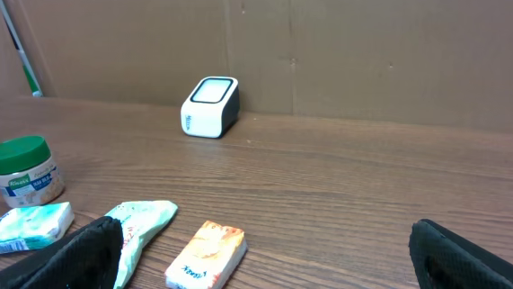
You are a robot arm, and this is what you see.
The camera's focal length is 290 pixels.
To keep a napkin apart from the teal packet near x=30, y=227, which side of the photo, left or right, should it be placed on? right
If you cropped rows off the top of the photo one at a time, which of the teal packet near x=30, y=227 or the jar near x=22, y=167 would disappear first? the jar
